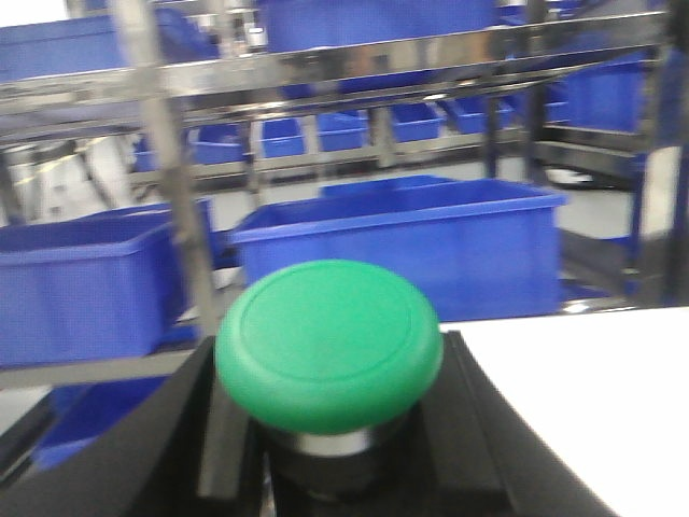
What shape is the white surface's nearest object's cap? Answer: Round, slightly domed
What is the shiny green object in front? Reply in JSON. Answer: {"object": "push button"}
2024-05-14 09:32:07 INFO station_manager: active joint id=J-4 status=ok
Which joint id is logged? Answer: J-4
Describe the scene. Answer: A green, rounded button cap on a dark base is close to the camera, beside a bright white surface. Behind it, blurry metal shelving holds many blue plastic bins of different sizes.
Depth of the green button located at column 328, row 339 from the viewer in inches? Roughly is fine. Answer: About 3 inches
